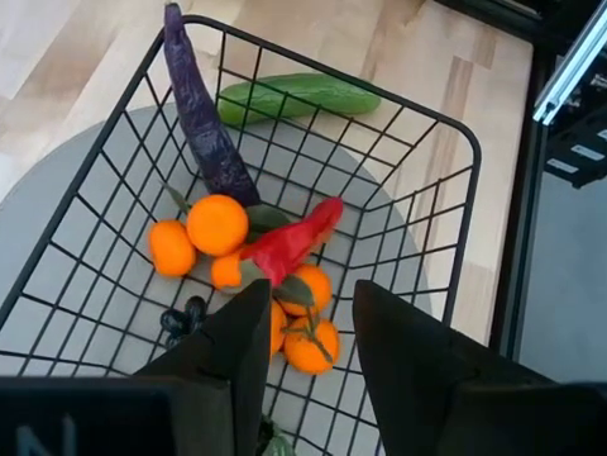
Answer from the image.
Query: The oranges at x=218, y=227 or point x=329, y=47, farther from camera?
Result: point x=329, y=47
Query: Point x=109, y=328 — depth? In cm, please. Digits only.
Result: 31.2
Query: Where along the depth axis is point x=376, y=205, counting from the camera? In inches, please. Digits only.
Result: 16.0
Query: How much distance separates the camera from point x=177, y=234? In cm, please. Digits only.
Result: 31.0
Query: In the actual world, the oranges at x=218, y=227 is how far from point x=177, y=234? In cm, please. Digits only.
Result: 3.5
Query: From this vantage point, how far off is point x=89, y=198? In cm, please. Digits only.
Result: 33.9
